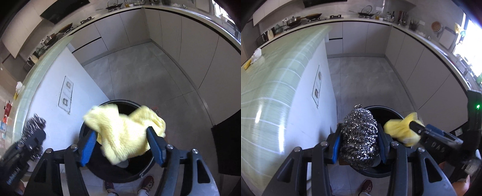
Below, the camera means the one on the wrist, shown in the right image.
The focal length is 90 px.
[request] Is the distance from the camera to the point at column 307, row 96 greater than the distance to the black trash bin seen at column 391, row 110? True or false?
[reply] False.
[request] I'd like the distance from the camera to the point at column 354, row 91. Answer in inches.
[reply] 47.4 inches.
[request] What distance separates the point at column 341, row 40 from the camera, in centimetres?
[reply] 133.4 centimetres.
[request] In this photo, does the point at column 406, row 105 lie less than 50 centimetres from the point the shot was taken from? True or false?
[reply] False.
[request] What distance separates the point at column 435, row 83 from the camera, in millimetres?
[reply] 690 millimetres.
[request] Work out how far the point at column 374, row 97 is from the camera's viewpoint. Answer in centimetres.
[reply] 116.6 centimetres.
